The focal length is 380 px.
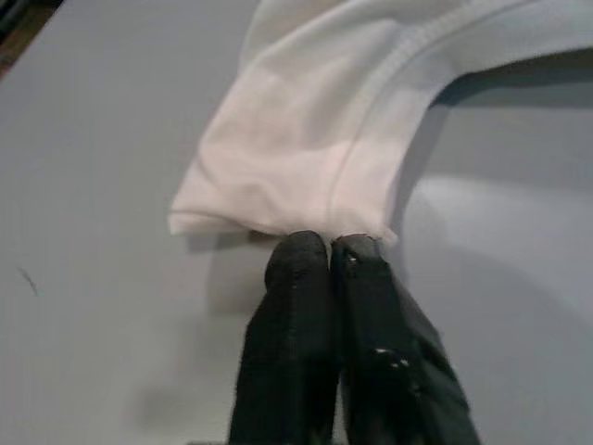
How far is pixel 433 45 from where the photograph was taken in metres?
0.112

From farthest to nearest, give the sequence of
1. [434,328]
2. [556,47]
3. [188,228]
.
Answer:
[188,228]
[556,47]
[434,328]

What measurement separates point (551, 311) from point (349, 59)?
9.3 centimetres

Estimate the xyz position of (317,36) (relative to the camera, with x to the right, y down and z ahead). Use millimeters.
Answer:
(6, -65, 126)

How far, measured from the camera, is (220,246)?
0.453ft

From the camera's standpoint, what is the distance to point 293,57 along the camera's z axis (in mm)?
131

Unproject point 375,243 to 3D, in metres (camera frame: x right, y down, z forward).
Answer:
(0.019, 0.004, 0.092)

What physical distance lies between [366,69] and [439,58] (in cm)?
2.2

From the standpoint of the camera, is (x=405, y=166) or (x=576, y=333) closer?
(x=576, y=333)

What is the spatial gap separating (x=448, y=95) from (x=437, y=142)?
0.67 inches

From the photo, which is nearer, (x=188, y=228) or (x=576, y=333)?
(x=576, y=333)

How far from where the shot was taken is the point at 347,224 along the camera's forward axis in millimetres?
109

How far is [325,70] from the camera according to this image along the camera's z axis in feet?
0.411

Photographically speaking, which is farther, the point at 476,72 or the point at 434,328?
the point at 476,72

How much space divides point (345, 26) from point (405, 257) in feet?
0.254

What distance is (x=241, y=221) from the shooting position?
0.123 metres

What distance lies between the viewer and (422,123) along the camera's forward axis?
12.1 cm

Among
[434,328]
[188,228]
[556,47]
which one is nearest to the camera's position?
[434,328]

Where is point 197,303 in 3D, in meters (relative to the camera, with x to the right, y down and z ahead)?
(-0.037, 0.027, 0.135)

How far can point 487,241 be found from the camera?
4.04 inches

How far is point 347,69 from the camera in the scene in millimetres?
122

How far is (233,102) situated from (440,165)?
7.7 cm

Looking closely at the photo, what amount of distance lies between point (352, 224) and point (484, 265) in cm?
3.7
